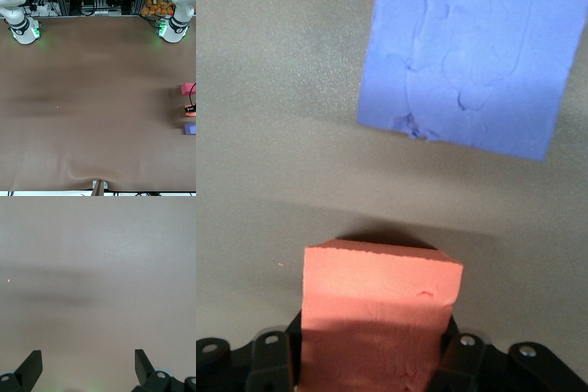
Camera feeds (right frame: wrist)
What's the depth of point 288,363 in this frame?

0.09 metres

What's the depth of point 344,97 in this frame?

0.16 metres

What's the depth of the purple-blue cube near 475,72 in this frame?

0.10 metres

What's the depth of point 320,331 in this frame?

0.12 metres

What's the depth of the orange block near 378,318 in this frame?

0.11 metres

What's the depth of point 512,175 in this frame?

0.16 metres

